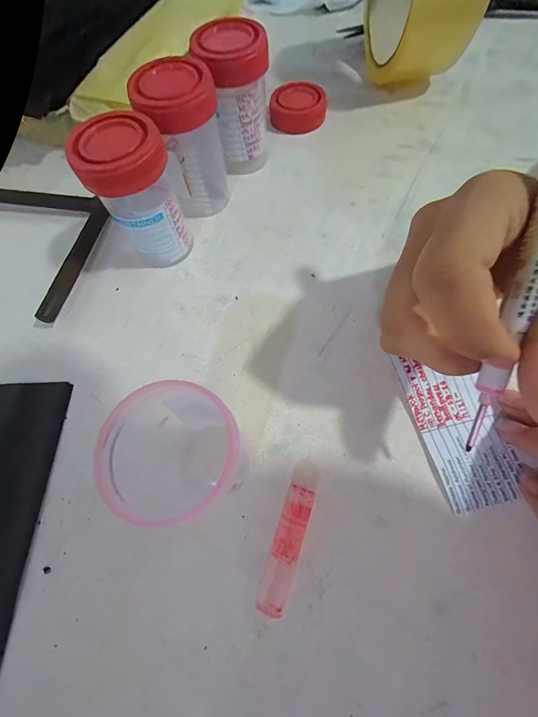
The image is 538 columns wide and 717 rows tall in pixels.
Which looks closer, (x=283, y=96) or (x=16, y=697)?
(x=16, y=697)

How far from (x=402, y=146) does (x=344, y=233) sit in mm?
94

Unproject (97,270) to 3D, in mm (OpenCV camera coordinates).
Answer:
(-111, -57, 192)

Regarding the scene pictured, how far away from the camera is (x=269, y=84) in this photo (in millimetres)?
262

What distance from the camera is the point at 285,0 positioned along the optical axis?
1.002 ft

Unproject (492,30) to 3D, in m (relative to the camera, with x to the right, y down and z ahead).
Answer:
(0.200, -0.293, 0.265)

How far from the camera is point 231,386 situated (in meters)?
0.156

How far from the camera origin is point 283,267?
0.184 meters

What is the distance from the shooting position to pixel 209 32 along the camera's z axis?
164 mm

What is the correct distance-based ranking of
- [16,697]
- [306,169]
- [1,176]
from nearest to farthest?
1. [16,697]
2. [306,169]
3. [1,176]

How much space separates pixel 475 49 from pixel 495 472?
1.138 ft

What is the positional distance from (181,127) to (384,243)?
130 millimetres

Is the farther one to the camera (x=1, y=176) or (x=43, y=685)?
(x=1, y=176)

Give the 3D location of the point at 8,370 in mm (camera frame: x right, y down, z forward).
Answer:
(-148, 7, 169)

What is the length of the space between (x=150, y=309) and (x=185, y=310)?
0.071ft

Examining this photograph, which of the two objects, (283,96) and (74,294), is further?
(283,96)

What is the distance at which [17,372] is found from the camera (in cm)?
16.7

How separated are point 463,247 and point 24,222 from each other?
0.874ft

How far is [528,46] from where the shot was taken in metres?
0.258

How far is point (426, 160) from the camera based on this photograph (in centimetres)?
21.3

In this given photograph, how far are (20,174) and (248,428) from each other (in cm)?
27.2

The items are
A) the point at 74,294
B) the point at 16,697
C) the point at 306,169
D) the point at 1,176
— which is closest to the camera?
the point at 16,697

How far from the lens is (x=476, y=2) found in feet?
0.660
